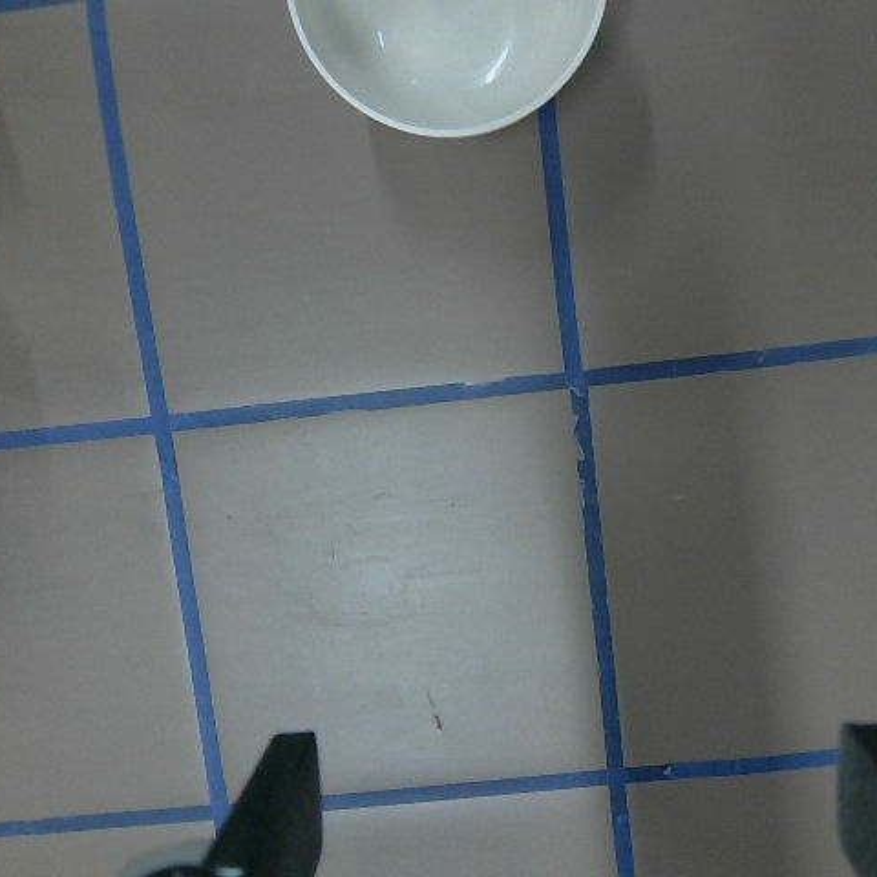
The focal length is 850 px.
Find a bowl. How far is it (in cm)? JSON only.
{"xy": [439, 68], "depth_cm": 45.3}
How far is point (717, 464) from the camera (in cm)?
48.1
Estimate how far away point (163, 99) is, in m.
0.463
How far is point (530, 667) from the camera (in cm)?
49.8
